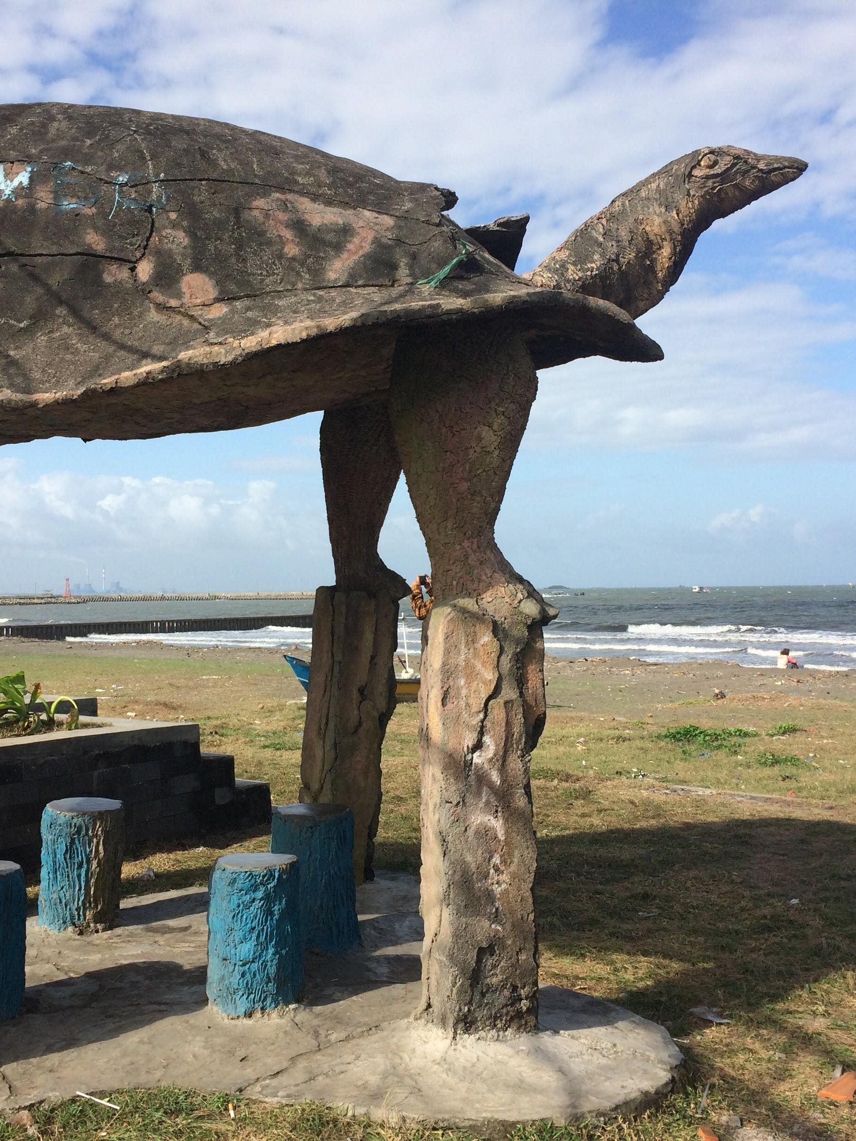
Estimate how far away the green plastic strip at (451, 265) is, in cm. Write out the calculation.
Edge pixels: (421, 287), (469, 243)
True span ≈ 22.9 cm
Span in pixels = √((469 − 421)² + (287 − 243)²) = 65 px
Focal length ≈ 1050 px
Distance = focal length × true span ÷ span in pixels = 1050 × 22.9 ÷ 65 = 369.9 cm
